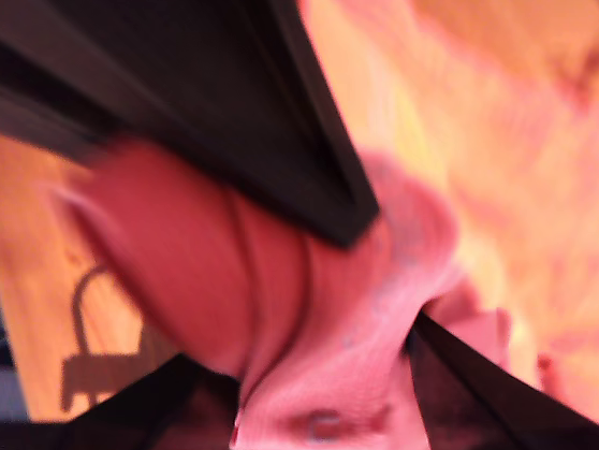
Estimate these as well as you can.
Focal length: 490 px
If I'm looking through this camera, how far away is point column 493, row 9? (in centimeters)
24.1 centimeters
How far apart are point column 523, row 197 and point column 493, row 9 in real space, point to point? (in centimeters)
9.9 centimeters
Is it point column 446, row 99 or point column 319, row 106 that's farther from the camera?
point column 446, row 99
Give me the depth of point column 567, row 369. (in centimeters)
19.5 centimeters
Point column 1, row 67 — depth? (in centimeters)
7.9 centimeters
